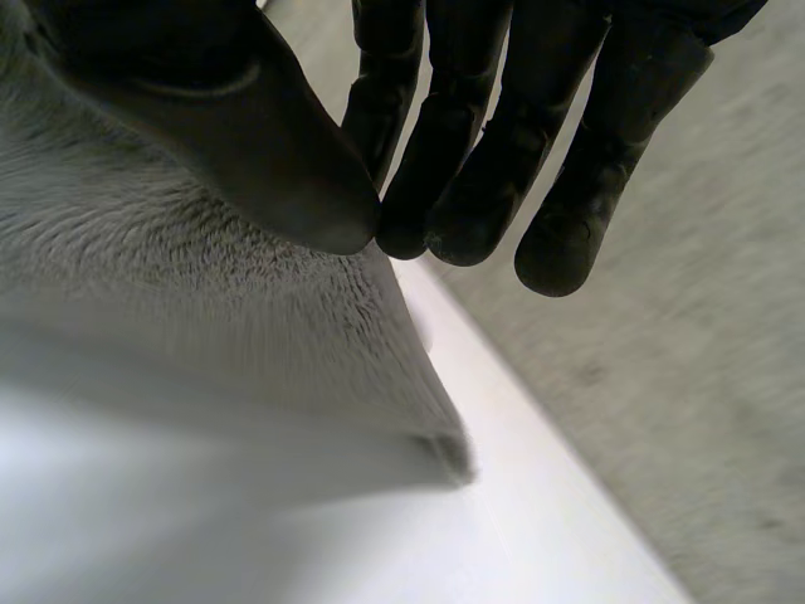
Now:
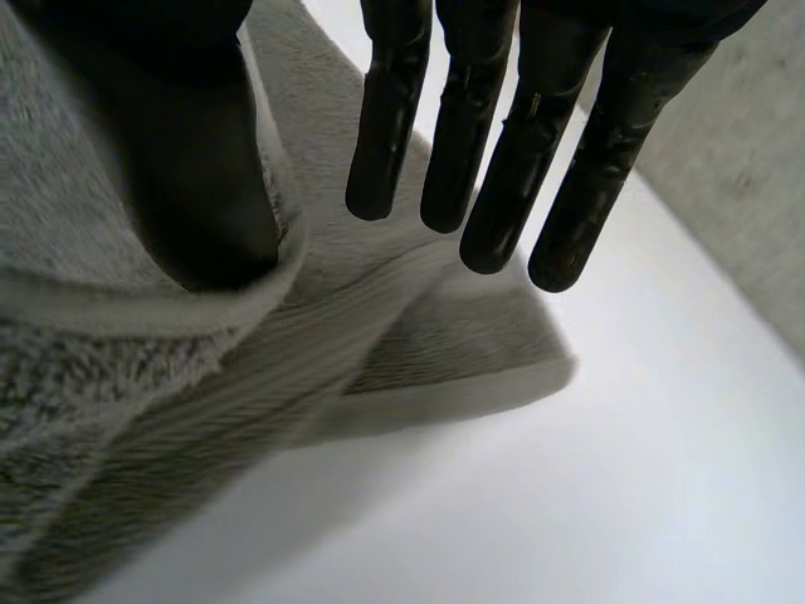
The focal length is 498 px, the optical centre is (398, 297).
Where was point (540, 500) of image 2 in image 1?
out of view
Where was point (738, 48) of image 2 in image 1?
hidden
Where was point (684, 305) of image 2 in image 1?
[550, 516]
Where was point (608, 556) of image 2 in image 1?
out of view
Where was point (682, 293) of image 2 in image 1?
[546, 500]
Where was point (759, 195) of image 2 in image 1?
[607, 384]
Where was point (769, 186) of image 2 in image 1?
[614, 376]
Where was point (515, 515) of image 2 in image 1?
out of view
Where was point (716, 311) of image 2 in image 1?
[580, 515]
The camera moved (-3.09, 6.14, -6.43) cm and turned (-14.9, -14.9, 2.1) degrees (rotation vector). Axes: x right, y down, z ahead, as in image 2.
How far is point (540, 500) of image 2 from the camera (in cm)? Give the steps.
In image 1: out of view, so can't triangulate
Depth ~ 23.9 cm
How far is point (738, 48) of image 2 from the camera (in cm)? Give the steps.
In image 1: hidden, so can't triangulate
Depth ~ 51.5 cm
